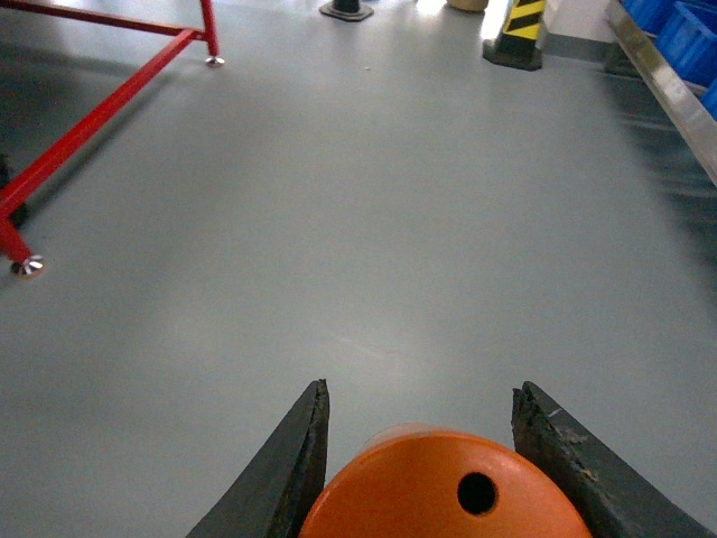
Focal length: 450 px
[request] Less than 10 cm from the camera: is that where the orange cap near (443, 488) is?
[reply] yes
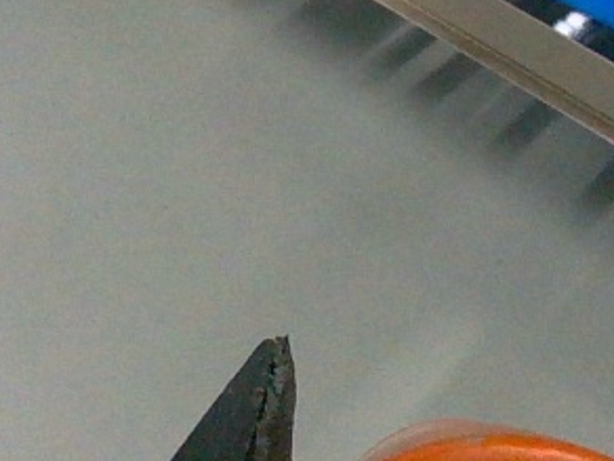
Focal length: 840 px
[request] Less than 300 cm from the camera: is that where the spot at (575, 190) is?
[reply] yes
